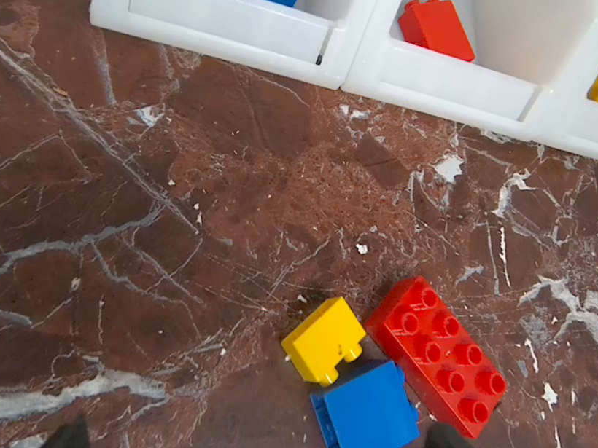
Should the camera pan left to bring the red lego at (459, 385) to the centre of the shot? no
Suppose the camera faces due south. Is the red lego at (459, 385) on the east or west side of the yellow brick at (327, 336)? west
